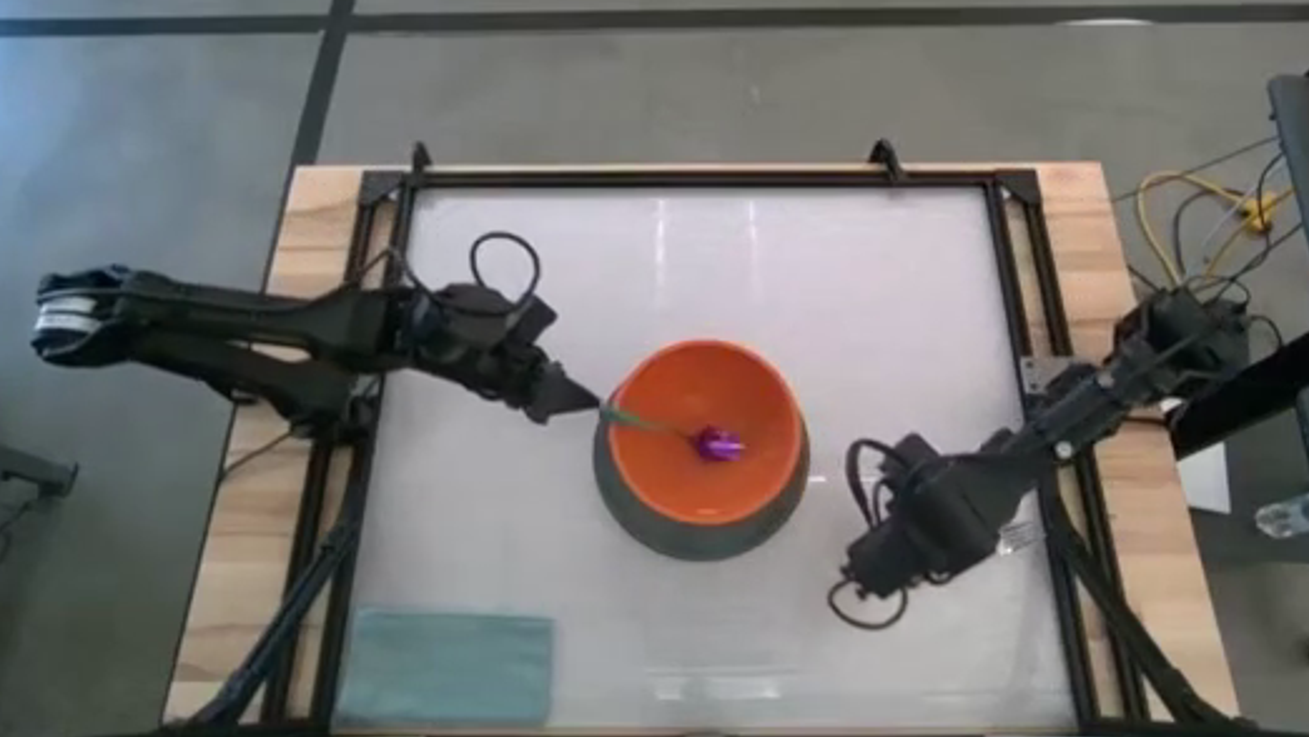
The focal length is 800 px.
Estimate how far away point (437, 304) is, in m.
0.716
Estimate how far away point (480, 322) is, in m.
0.731
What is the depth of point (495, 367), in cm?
80.6
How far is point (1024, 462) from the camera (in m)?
0.628
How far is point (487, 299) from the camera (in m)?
0.744
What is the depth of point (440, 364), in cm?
78.5
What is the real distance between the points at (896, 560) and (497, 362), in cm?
42.1
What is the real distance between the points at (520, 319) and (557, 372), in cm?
8.3
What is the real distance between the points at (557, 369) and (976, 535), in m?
0.395
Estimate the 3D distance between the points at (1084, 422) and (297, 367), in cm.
79.5
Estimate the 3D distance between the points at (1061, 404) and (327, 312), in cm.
64.2
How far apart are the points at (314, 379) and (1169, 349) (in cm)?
85.3
